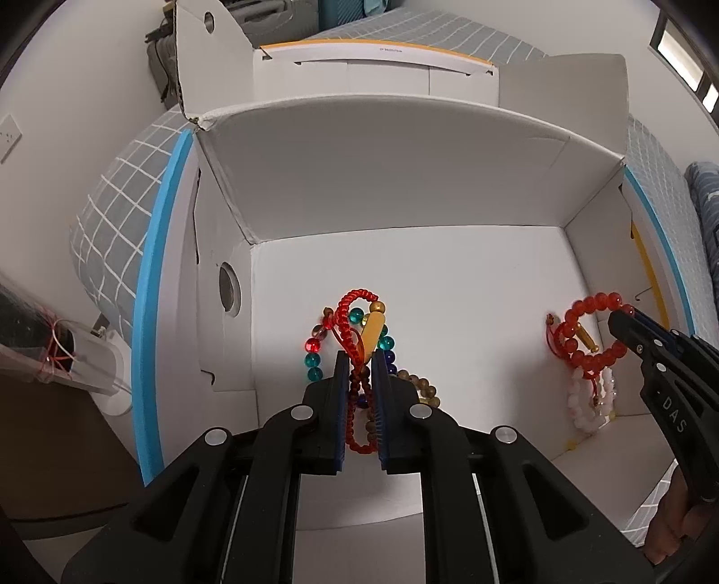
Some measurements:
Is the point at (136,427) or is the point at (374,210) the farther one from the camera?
For the point at (136,427) versus the point at (374,210), the deeper object is the point at (374,210).
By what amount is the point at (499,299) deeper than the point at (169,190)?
The additional distance from the camera to the point at (499,299), beyond the point at (169,190), is 121 mm.
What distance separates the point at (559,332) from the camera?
As far as I can tell, the point at (559,332) is 192 mm from the camera.
